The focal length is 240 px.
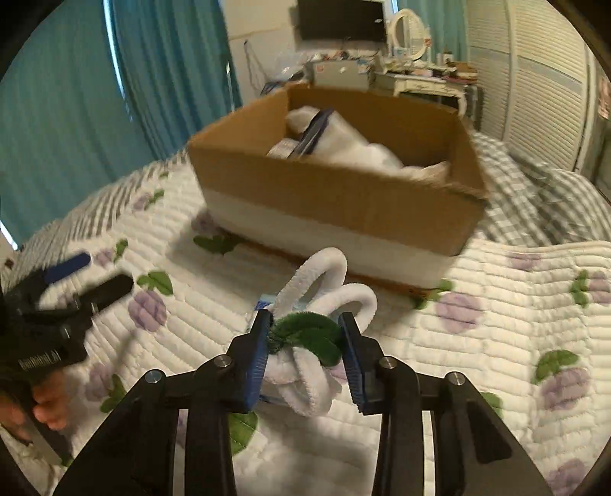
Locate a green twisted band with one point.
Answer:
(309, 336)

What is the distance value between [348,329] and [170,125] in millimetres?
2209

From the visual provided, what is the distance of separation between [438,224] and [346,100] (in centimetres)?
20.9

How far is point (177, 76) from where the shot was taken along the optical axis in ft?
4.21

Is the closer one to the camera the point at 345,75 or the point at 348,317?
the point at 348,317

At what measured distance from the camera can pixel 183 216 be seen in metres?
0.26

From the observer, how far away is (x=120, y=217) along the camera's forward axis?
0.30 meters

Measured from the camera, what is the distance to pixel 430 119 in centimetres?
21.1

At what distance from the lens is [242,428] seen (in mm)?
124

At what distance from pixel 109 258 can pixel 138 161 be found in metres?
1.78

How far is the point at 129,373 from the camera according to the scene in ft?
0.47

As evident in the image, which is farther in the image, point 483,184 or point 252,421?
point 252,421

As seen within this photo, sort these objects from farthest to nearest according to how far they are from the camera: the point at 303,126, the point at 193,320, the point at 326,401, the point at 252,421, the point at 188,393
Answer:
the point at 303,126 > the point at 193,320 > the point at 252,421 > the point at 326,401 > the point at 188,393

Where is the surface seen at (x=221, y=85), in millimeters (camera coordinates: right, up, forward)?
(-688, 1417, 1482)

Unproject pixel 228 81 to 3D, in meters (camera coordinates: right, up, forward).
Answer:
(-0.616, 1.424, 1.449)

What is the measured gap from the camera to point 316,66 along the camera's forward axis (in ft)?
3.92

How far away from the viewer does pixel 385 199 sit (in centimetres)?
12.1

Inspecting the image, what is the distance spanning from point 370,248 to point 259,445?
0.15 meters
